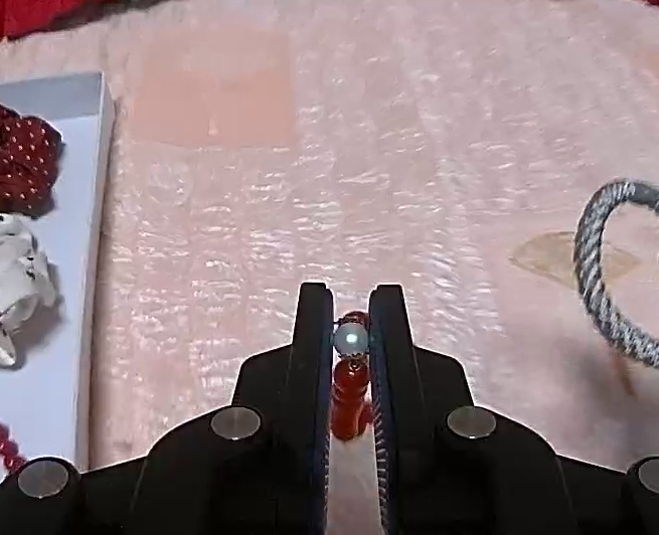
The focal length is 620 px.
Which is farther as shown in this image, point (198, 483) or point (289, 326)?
point (289, 326)

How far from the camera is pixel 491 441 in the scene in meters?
0.078

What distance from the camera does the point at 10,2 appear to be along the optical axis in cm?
43.0

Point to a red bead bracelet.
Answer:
[350,389]

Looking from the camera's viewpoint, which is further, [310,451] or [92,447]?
[92,447]

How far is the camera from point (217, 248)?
0.324m

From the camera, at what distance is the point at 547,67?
43.1 cm

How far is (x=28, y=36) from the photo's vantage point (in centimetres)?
45.0

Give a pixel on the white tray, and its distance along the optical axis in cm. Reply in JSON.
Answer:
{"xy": [92, 225], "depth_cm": 29.8}

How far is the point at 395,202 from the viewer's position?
34.6cm

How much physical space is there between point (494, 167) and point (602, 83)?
5.50 inches

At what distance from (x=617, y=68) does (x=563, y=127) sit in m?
0.103

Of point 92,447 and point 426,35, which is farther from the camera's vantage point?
point 426,35

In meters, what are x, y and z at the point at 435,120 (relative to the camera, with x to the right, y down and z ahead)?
(0.069, -0.095, 0.390)

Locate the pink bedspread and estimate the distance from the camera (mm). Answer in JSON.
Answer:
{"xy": [454, 125], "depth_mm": 388}

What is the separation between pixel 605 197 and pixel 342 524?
0.164 metres

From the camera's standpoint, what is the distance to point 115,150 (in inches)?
14.43

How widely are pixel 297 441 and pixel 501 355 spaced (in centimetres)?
22.0

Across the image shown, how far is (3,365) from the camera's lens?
270 mm

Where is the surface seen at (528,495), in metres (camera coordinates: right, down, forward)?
(0.023, 0.028, 0.069)
